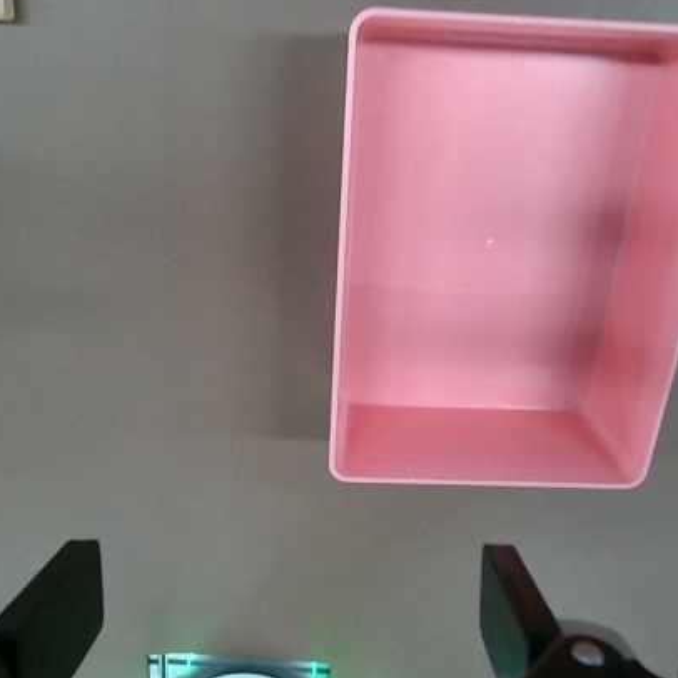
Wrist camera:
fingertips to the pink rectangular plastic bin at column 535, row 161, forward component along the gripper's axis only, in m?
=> 0.345m in the pointing direction.
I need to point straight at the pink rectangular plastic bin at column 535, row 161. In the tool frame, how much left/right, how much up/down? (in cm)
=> The gripper should go 16.2cm to the right and 14.4cm up.
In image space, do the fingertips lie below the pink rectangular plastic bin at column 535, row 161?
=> Yes.
